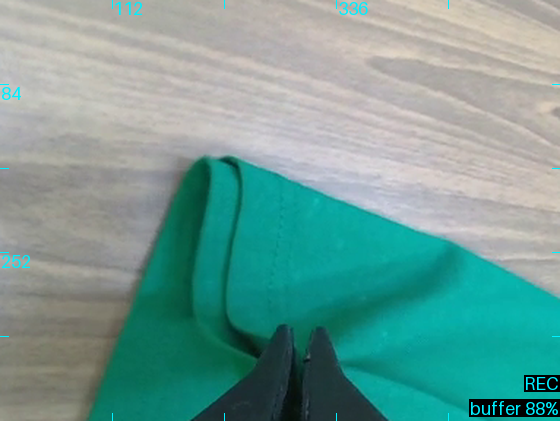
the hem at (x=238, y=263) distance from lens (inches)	7.4
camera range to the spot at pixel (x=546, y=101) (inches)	10.0
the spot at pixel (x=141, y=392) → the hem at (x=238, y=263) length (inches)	2.0
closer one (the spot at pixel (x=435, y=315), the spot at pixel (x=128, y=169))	spot at pixel (x=128, y=169)
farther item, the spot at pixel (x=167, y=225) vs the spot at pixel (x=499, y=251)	spot at pixel (x=499, y=251)
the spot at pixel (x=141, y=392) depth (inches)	6.9
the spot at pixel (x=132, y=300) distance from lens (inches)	7.1
